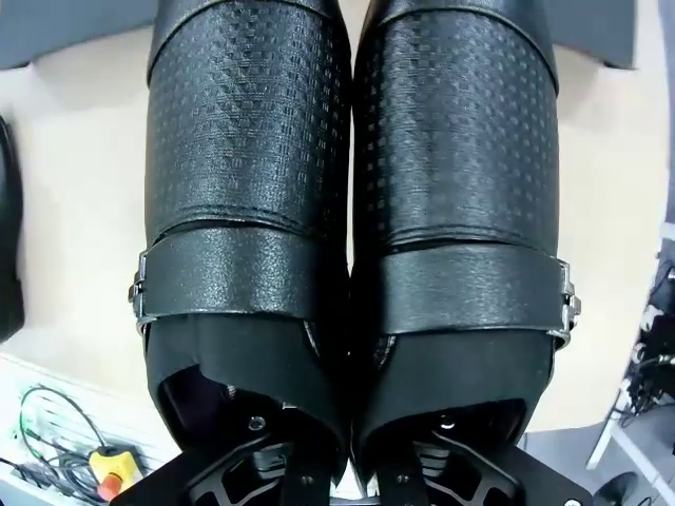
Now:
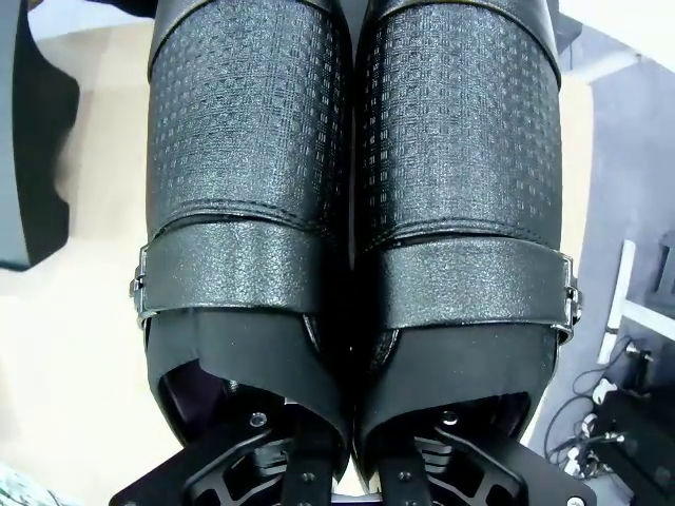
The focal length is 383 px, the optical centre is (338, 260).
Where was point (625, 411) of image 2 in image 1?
[674, 334]
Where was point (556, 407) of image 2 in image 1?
hidden
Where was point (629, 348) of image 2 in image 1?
[670, 275]
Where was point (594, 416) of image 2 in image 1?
[643, 345]
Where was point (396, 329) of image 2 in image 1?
moved
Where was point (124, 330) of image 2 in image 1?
hidden
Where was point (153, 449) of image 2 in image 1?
hidden
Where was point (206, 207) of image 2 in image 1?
moved
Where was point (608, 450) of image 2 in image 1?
[660, 377]
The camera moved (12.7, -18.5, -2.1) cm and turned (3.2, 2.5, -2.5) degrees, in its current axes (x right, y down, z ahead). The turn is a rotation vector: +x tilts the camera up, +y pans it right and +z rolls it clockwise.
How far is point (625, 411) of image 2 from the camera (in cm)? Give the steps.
Same point in image 1: (674, 334)
Lens distortion: too large to triangulate
Depth ≈ 107.3 cm
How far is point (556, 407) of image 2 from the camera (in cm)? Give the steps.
Same point in image 1: hidden, so can't triangulate
Depth ≈ 133.3 cm
